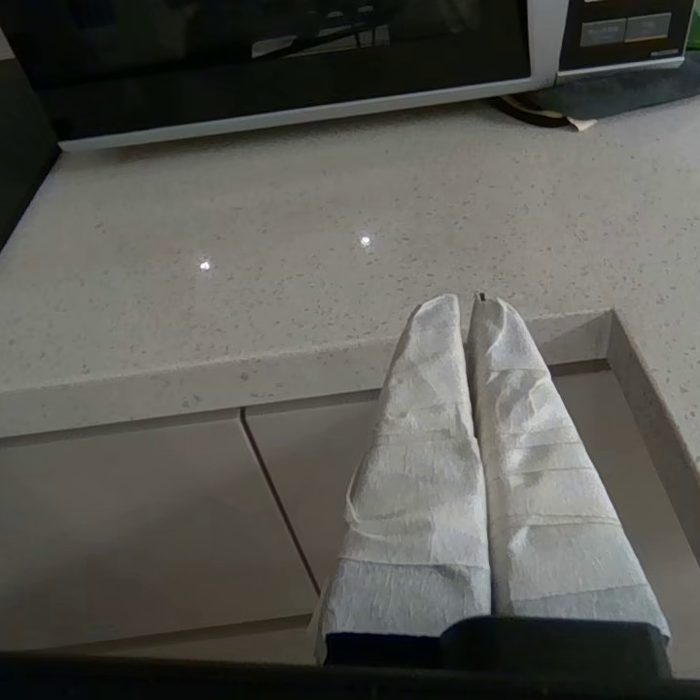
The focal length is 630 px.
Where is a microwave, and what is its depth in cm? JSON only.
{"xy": [149, 69], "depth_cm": 43.9}
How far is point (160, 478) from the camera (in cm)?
37.3
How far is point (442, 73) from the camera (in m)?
0.46
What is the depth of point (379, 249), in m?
0.40
